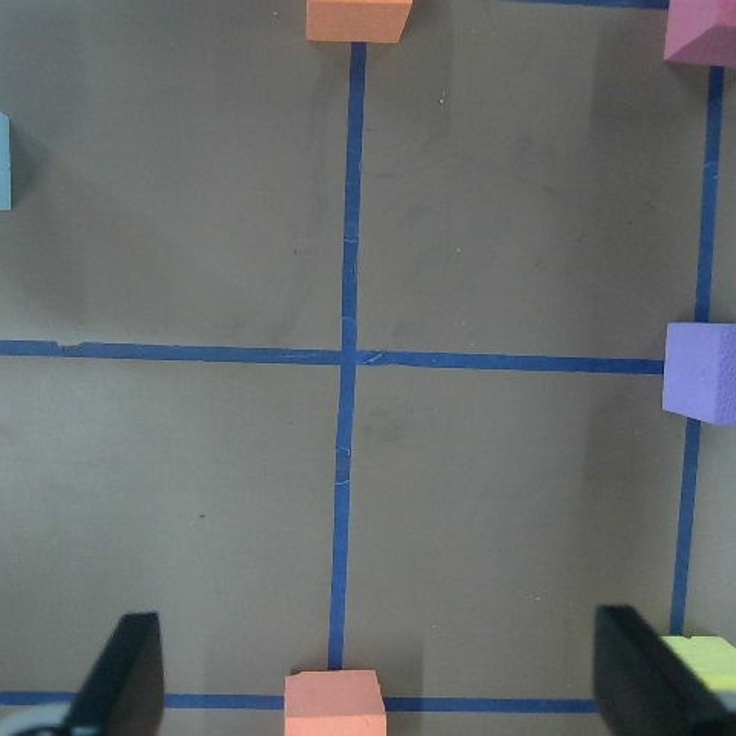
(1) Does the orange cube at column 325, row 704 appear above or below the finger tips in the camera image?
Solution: below
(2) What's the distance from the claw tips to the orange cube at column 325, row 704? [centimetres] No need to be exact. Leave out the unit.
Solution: 32
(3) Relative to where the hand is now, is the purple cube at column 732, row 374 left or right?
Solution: right
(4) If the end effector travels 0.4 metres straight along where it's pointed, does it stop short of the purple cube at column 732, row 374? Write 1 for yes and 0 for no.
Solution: 0
